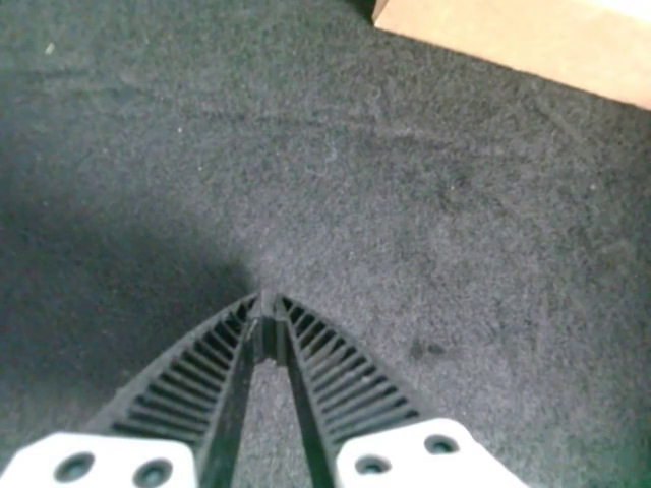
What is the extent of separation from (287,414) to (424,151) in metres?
0.089

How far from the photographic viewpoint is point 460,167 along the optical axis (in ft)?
0.488

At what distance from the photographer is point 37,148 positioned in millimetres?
128

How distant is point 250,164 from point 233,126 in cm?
1.2

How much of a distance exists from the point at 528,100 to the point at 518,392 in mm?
95

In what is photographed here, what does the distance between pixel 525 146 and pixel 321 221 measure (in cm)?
7.3

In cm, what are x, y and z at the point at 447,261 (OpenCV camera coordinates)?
(4.1, 0.8, 14.4)

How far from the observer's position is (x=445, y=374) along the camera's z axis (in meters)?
0.139

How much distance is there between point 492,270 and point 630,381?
58mm

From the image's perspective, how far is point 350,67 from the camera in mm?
147

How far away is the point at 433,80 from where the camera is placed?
0.151 metres

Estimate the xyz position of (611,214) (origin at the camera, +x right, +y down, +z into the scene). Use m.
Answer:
(0.100, -0.008, 0.156)

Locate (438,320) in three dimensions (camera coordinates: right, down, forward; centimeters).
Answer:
(3.8, 2.5, 14.1)

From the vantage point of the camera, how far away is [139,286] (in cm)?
12.4

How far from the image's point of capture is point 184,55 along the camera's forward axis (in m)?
0.138

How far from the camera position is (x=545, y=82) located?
0.159 meters

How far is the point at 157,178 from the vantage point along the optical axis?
132 mm

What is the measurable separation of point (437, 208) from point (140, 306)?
0.092 meters
